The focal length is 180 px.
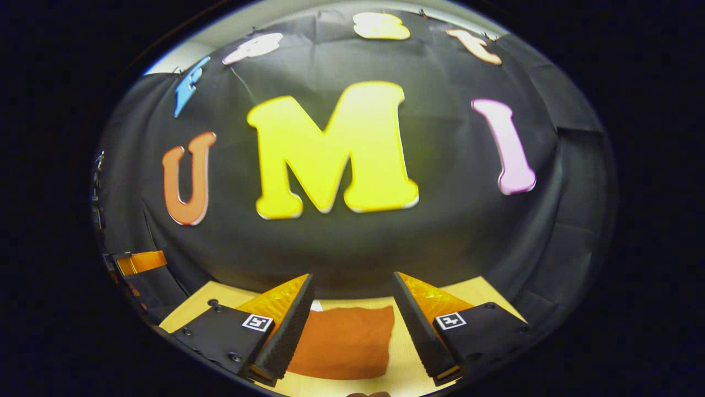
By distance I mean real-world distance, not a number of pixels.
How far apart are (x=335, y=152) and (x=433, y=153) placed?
0.626 ft

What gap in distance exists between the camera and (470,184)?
31.9 cm

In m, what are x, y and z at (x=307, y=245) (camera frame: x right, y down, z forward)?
(-0.095, 0.100, 0.349)

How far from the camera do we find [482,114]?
0.298 meters

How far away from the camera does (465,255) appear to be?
36.9 centimetres

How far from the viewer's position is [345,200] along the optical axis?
326 millimetres

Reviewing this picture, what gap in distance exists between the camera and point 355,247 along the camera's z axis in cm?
34.7

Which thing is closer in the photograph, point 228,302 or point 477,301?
point 477,301

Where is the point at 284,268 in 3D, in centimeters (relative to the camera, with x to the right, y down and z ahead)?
(-16.5, 17.7, 37.4)

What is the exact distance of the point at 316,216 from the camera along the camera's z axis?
33.5cm

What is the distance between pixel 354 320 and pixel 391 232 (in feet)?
1.060

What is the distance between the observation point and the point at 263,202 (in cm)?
33.7

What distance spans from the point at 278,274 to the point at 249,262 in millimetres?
89

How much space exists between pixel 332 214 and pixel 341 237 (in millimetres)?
56

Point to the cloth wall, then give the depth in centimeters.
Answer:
[352, 248], 34.7 centimeters

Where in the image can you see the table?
(405,364)

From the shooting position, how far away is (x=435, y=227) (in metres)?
0.336

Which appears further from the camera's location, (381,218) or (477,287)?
(477,287)

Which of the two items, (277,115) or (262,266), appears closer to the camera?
(277,115)
